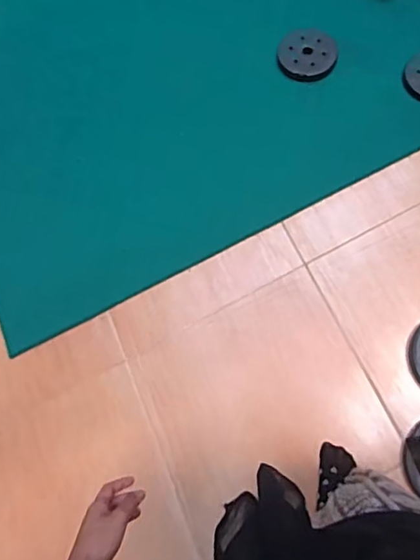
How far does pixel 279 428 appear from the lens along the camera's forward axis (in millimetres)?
1236

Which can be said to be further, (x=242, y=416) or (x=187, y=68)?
(x=187, y=68)

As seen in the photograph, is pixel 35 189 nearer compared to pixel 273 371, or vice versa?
pixel 273 371

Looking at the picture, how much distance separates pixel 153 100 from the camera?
4.503 ft

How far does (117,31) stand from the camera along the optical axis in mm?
1423

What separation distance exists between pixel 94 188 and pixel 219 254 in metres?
0.381

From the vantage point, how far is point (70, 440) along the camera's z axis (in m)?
1.308

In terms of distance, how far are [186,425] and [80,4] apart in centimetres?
121.4

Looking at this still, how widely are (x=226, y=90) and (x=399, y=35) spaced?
1.792ft

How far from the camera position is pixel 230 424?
126.0cm

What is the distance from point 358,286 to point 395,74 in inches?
24.23

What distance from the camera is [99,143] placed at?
1405 mm

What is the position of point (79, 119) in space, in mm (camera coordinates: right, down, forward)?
(-365, -449, 1423)

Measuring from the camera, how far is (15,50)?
4.927 feet

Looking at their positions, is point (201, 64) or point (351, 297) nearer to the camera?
point (351, 297)

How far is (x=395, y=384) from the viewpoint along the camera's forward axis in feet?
3.903

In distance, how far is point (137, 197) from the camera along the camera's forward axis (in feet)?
4.512

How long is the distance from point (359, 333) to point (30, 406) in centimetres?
78.3

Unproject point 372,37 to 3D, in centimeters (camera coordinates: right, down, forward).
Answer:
(47.7, -71.2, 136.6)

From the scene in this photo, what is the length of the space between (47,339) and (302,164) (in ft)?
2.516

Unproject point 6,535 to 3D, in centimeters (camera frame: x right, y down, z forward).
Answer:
(-41.7, 51.9, 128.4)
